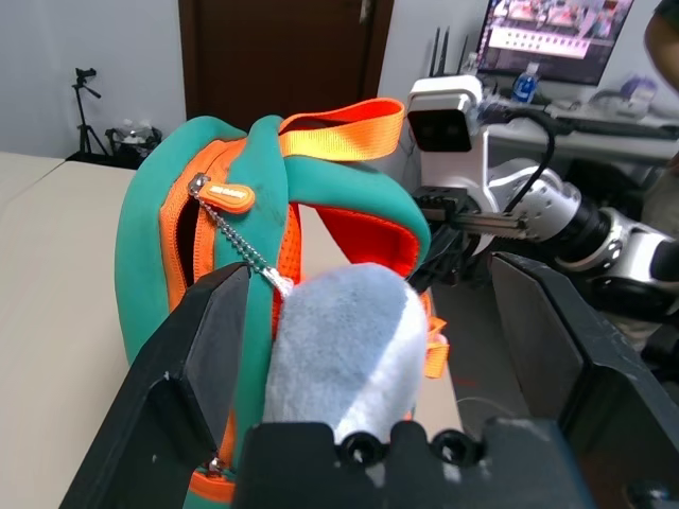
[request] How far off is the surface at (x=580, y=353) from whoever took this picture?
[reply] 7.9 centimetres
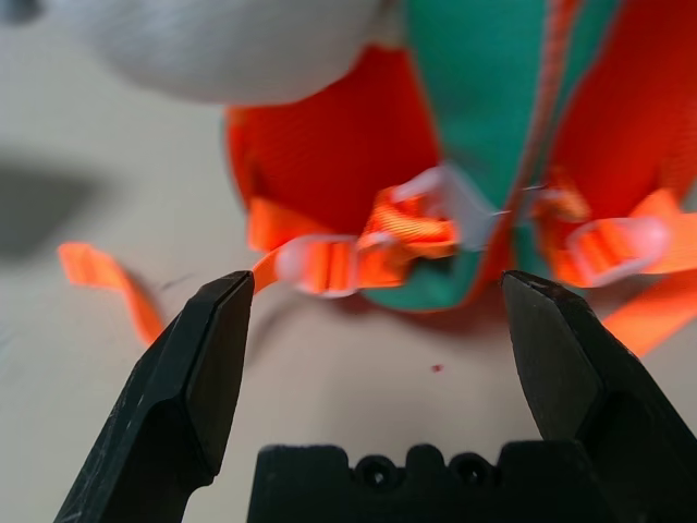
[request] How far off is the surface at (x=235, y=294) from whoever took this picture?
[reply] 11.1 centimetres
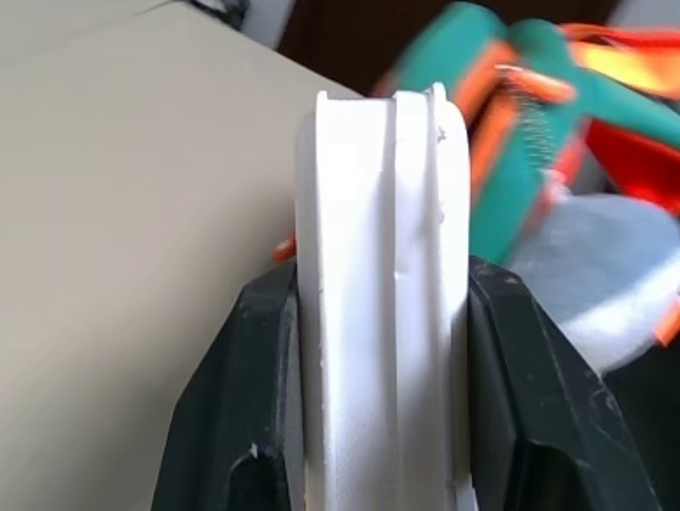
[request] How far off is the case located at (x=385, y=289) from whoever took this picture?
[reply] 11.0 centimetres
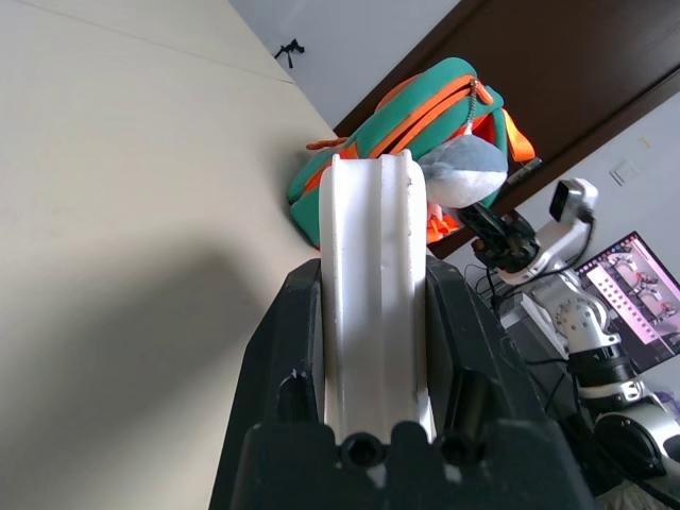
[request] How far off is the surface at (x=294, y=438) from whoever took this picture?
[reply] 6.2 centimetres
